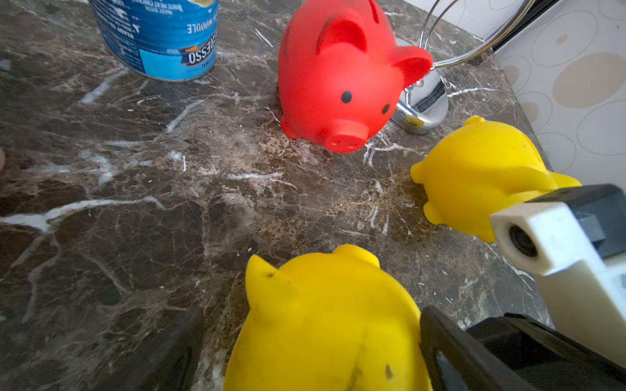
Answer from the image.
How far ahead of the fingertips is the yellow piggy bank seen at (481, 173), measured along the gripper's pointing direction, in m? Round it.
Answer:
0.13m
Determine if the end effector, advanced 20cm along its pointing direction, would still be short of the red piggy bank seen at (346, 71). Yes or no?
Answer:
No
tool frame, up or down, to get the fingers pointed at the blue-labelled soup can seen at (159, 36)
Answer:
Up
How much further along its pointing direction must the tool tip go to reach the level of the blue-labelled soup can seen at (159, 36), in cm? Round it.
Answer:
12cm
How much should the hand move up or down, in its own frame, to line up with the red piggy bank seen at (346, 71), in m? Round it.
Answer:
Up by 0.09m
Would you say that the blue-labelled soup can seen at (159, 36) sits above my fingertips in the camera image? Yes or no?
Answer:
Yes
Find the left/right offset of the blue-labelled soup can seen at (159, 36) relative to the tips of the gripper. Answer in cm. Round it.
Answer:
Left by 10cm
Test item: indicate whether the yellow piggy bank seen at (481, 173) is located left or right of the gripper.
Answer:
Right
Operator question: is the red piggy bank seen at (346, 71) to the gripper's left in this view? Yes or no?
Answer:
No
